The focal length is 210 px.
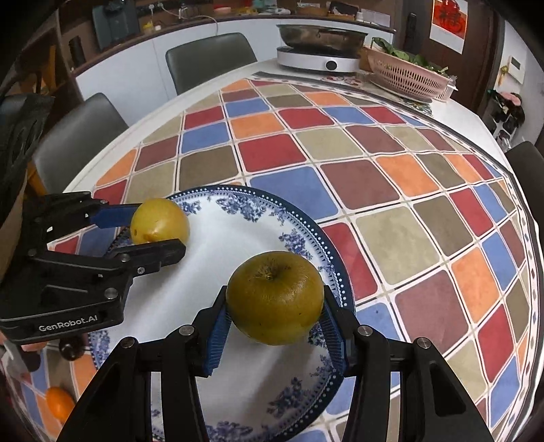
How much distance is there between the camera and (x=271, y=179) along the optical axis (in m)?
0.205

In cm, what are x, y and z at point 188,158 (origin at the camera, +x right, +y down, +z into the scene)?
(-10.9, -9.6, 23.7)

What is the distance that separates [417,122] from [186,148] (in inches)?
16.04

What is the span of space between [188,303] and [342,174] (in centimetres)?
18.9

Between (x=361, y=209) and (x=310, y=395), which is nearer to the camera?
(x=310, y=395)

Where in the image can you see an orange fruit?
(59, 402)

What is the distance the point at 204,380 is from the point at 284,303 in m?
0.089

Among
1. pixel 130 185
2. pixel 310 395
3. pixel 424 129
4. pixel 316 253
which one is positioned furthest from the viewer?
pixel 424 129

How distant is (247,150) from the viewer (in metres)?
0.236

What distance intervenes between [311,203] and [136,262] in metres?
0.149

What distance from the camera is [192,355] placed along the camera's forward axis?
0.202 feet

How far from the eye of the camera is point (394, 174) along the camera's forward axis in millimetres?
207

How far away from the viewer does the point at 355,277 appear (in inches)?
5.81

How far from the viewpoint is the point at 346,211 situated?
0.593 ft

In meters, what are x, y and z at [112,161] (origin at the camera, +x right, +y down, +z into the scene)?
(-0.278, -0.124, 0.261)

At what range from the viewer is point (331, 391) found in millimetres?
94

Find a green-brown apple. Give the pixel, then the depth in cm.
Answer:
(274, 298), 8.5 cm

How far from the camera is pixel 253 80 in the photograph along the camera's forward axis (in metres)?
0.407

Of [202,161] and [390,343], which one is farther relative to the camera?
[202,161]
